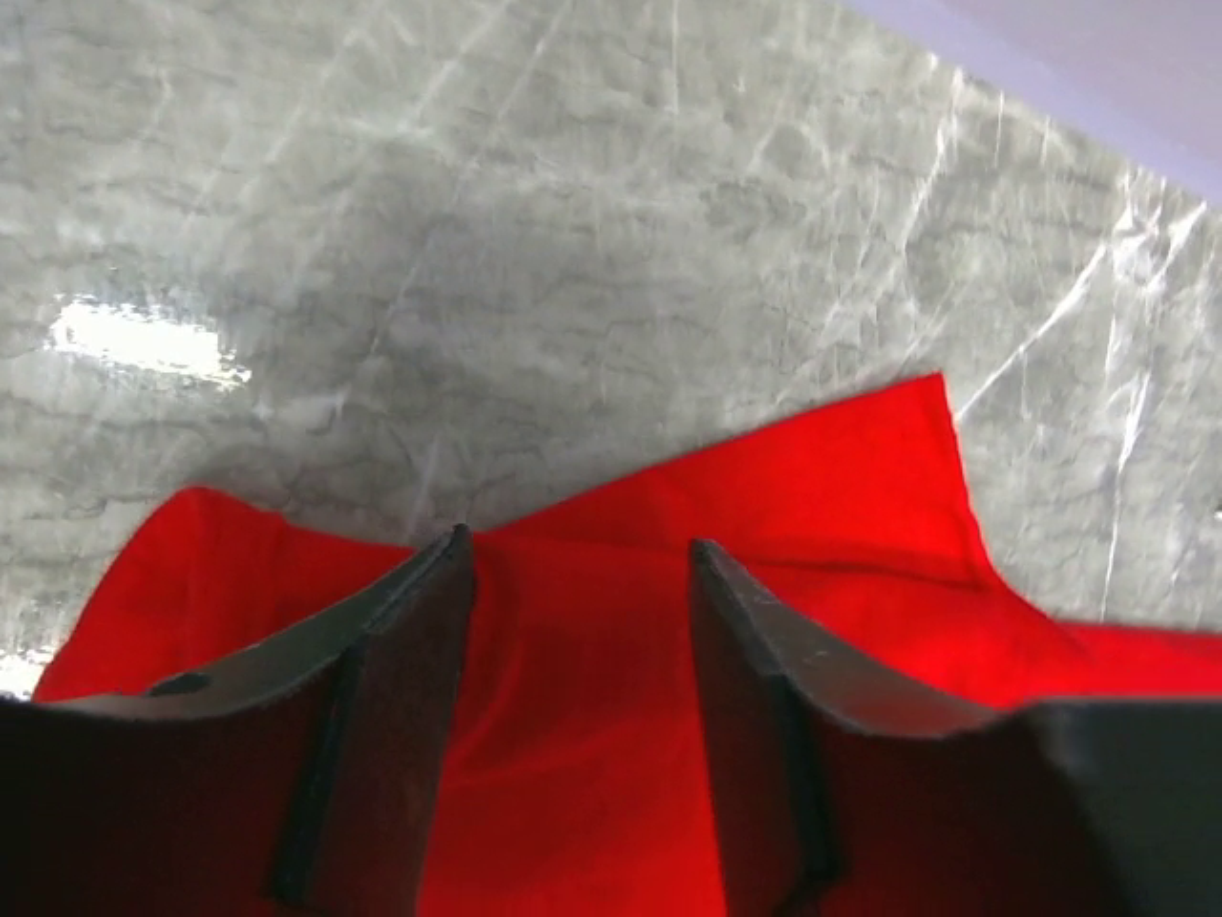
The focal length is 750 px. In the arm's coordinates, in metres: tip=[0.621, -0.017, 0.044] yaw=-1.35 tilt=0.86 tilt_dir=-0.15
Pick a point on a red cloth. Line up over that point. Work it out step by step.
Red cloth: at (575, 810)
Spot straight below the gripper: (547, 533)
Error right in the picture ≈ 0.004 m
Error up in the picture ≈ -0.063 m
Picture right, in the arm's axes = (cos(yaw), sin(yaw)) = (cos(-1.35), sin(-1.35)) = (0.219, -0.976)
Picture up, in the arm's axes = (-sin(yaw), cos(yaw)) = (0.976, 0.219)
Move = error right × picture right + error up × picture up = 0.004 × (0.219, -0.976) + (-0.063) × (0.976, 0.219) = (-0.061, -0.018) m
Target = tip + move = (0.621, -0.017) + (-0.061, -0.018) = (0.560, -0.035) m
Length of the move = √((-0.061)² + (-0.018)²) = 0.064 m
Lined up before moving (within 0.02 m)? 0.064 ≥ 0.02, so no
